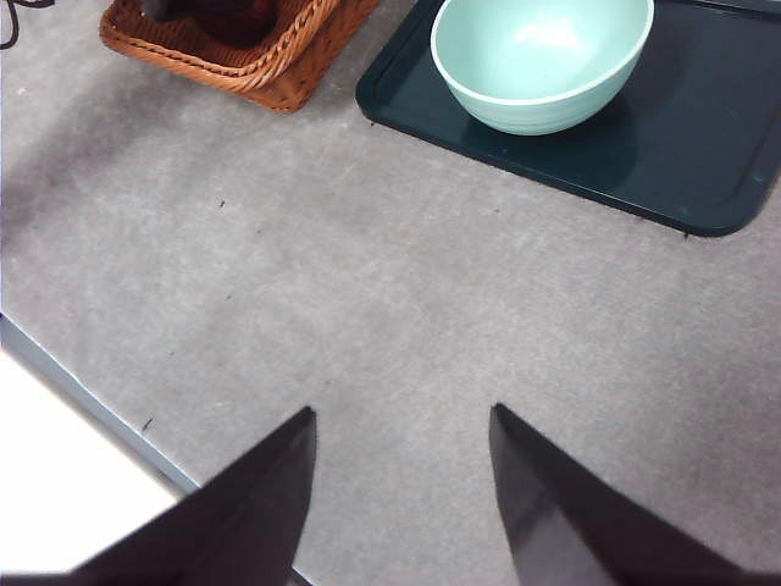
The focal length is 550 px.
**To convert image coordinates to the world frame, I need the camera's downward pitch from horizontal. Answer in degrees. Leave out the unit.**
60

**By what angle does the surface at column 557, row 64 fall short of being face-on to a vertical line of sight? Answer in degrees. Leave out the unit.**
12

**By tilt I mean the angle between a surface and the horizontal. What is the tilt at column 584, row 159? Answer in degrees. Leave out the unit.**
2

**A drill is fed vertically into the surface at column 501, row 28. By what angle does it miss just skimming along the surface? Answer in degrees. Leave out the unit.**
32

